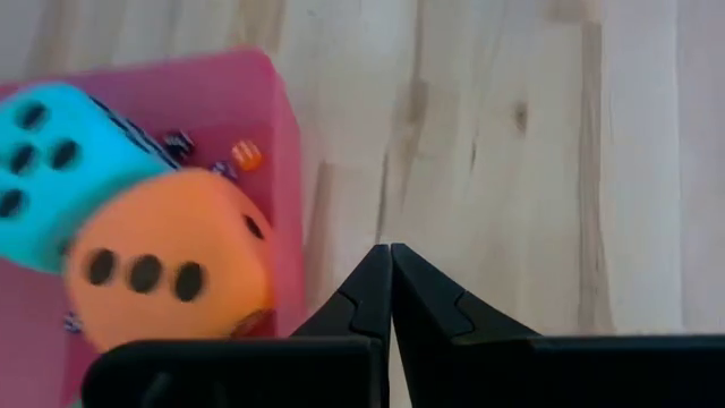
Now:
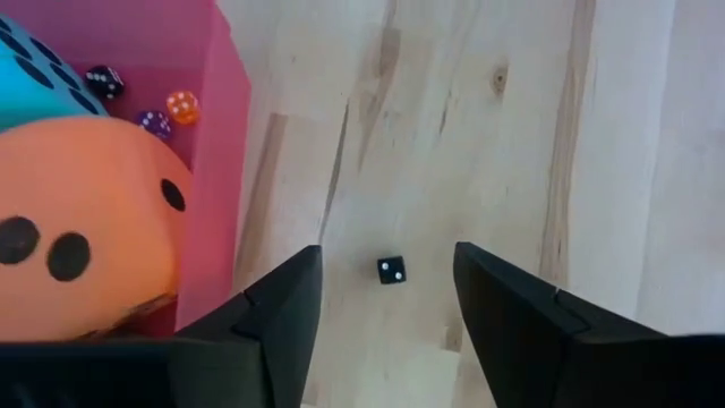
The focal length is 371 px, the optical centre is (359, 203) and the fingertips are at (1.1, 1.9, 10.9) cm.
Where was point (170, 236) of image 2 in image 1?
[258, 259]
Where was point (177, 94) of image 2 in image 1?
[240, 144]
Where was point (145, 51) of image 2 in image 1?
[212, 113]
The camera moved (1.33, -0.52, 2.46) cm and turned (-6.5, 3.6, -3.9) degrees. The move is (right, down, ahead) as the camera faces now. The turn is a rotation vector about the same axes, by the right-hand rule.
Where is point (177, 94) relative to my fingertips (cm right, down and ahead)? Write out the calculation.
Match in image 1: (240, 144)
Lens distortion: small
Without the rotation = (240, 144) rotated by (6.5, -3.6, 3.9) degrees = (216, 89)
Disparity in x = 216 - 177 = 39 px
Pixels from centre = 216 - 359 = -143 px
Depth = (focal length · move right - pixels from centre · move ahead) / disparity = (371 · 1.33 - (-143) · 2.46) / 39 = (493.43 - (-351.78)) / 39 = 845.21 / 39 = 21.7 cm
Right of the camera ≈ -10.8 cm
Down from the camera ≈ -6.4 cm
From the fingertips = (right, down, depth) - fingertips = (-10.8, -6.4, 21.7) - (1.1, 1.9, 10.9) = (-11.9, -8.3, 10.8) cm
Would the fingertips close on that exact spot? no
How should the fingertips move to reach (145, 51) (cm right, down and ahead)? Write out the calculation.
Match in image 1: (212, 113)
Lens distortion: small
Without the rotation = (212, 113) rotated by (6.5, -3.6, 3.9) degrees = (187, 52)
Disparity in x = 187 - 145 = 42 px
Pixels from centre = 187 - 359 = -172 px
Depth = (focal length · move right - pixels from centre · move ahead) / disparity = (371 · 1.33 - (-172) · 2.46) / 42 = (493.43 - (-423.12)) / 42 = 916.55 / 42 = 21.8 cm
Right of the camera ≈ -12.8 cm
Down from the camera ≈ -9.0 cm
From the fingertips = (right, down, depth) - fingertips = (-12.8, -9.0, 21.8) - (1.1, 1.9, 10.9) = (-13.9, -10.9, 10.9) cm
Would the fingertips close on that exact spot? no
